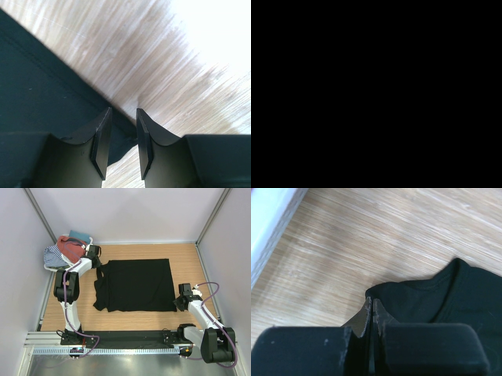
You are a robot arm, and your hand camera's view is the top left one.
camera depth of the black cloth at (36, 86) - 0.163 m.
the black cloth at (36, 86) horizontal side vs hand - Left.
